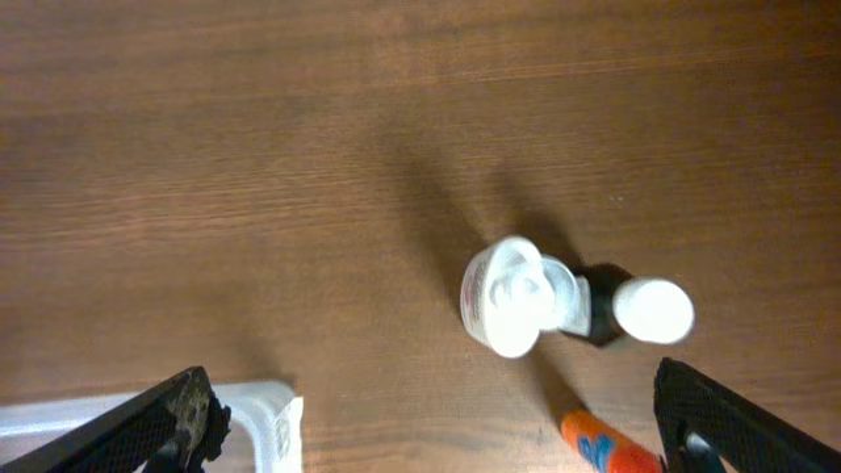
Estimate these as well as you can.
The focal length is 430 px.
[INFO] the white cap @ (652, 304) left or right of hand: right
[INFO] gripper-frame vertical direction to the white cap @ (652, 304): down
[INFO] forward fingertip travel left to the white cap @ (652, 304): 0.104 m
